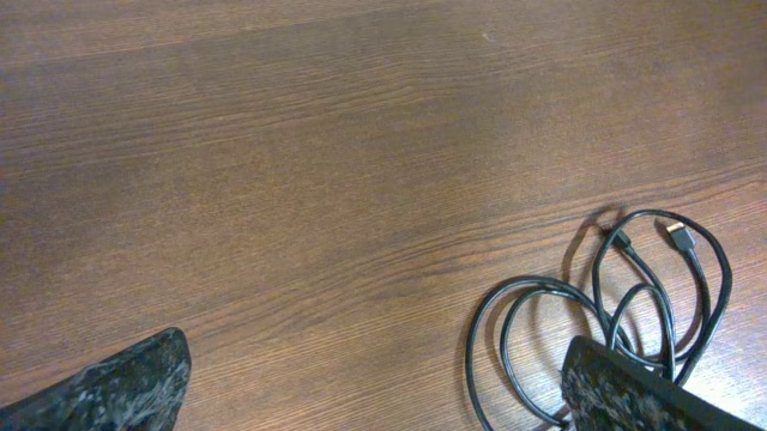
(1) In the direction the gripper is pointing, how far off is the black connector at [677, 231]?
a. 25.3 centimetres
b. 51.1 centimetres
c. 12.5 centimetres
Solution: a. 25.3 centimetres
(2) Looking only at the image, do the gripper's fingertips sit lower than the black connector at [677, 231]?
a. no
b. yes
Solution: b. yes
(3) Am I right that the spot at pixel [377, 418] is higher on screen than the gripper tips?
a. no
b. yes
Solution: a. no
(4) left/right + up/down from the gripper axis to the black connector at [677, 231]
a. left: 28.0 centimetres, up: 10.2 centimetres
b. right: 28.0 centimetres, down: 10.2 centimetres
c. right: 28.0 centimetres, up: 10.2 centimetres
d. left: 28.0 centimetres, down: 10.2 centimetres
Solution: b. right: 28.0 centimetres, down: 10.2 centimetres
